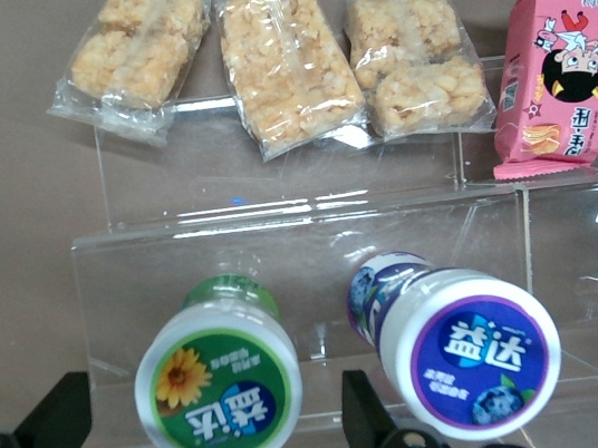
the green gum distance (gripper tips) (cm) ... 1.5
